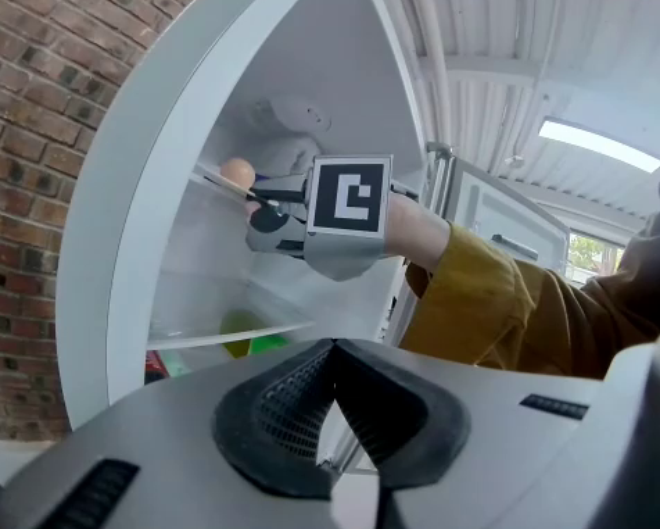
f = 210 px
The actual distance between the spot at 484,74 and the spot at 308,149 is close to 168.0 centimeters.
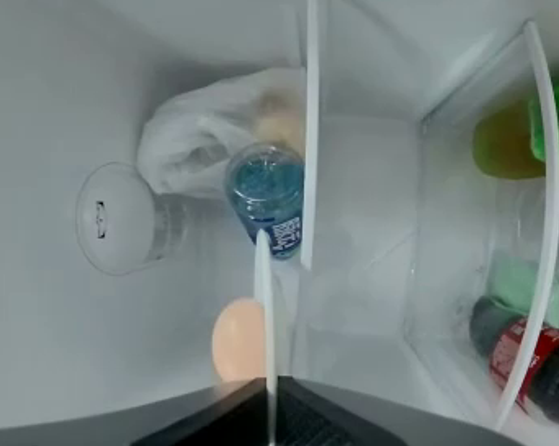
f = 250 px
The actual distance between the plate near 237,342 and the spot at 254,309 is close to 2.1 centimeters.
